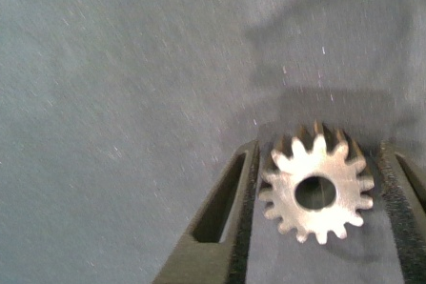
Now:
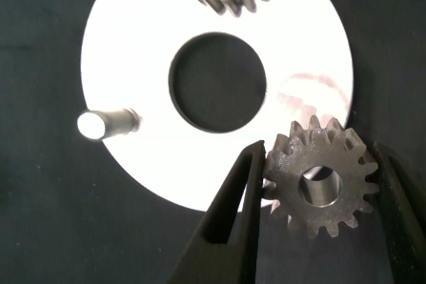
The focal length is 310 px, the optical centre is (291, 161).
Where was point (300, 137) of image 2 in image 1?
moved
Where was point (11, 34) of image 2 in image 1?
out of view
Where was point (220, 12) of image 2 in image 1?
out of view
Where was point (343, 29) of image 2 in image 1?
out of view
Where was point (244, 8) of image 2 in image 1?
out of view
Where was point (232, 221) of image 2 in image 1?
on the gripper
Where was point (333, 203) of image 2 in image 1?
moved
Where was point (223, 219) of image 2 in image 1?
on the gripper
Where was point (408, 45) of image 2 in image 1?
out of view
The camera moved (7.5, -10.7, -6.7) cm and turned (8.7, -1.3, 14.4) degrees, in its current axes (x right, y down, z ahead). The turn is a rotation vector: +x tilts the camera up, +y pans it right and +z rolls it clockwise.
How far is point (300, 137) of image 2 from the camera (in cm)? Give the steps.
Same point in image 1: it moved, so can't triangulate
Estimated depth: about 10.4 cm
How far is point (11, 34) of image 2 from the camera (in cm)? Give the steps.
Same point in image 1: out of view, so can't triangulate
Estimated depth: about 15.8 cm
